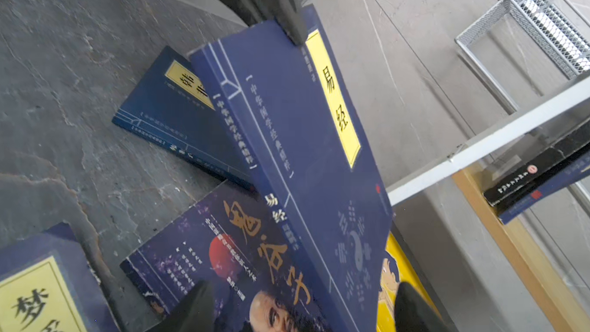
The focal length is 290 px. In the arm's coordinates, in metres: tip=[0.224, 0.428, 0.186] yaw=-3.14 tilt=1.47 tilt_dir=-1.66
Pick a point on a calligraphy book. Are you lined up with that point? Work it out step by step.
Calligraphy book: at (12, 321)
Going straight down, the gripper lands: below the image
Offset right in the image ≈ -0.064 m
Offset up in the image ≈ 0.017 m
Image right, in the arm's axes = (cos(yaw), sin(yaw)) = (cos(-3.14), sin(-3.14)) = (-1.000, -0.002)
Image up, in the arm's axes = (-sin(yaw), cos(yaw)) = (0.002, -1.000)
Move = offset right × image right + offset up × image up = -0.064 × (-1.000, -0.002) + 0.017 × (0.002, -1.000) = (0.064, -0.017) m
New position = tip + move = (0.224, 0.428) + (0.064, -0.017) = (0.288, 0.411) m
Distance to move = √(0.064² + (-0.017)²) = 0.066 m
Lined up (within 0.02 m)? 0.066 ≥ 0.02, so no
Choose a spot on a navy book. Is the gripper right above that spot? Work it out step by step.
Navy book: at (272, 83)
Going straight down, the gripper lands: below the image
Offset right in the image ≈ -0.036 m
Offset up in the image ≈ 0.077 m
Image right, in the arm's axes = (cos(yaw), sin(yaw)) = (cos(-3.14), sin(-3.14)) = (-1.000, -0.002)
Image up, in the arm's axes = (-sin(yaw), cos(yaw)) = (0.002, -1.000)
Move = offset right × image right + offset up × image up = -0.036 × (-1.000, -0.002) + 0.077 × (0.002, -1.000) = (0.036, -0.077) m
New position = tip + move = (0.224, 0.428) + (0.036, -0.077) = (0.260, 0.351) m
Distance to move = √(0.036² + (-0.077)²) = 0.085 m
Lined up (within 0.02 m)? 0.085 ≥ 0.02, so no
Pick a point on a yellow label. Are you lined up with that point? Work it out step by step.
Yellow label: at (38, 328)
Going straight down, the gripper lands: below the image
Offset right in the image ≈ -0.052 m
Offset up in the image ≈ 0.017 m
Image right, in the arm's axes = (cos(yaw), sin(yaw)) = (cos(-3.14), sin(-3.14)) = (-1.000, -0.002)
Image up, in the arm's axes = (-sin(yaw), cos(yaw)) = (0.002, -1.000)
Move = offset right × image right + offset up × image up = -0.052 × (-1.000, -0.002) + 0.017 × (0.002, -1.000) = (0.052, -0.017) m
New position = tip + move = (0.224, 0.428) + (0.052, -0.017) = (0.276, 0.411) m
Distance to move = √(0.052² + (-0.017)²) = 0.055 m
Lined up (within 0.02 m)? 0.055 ≥ 0.02, so no
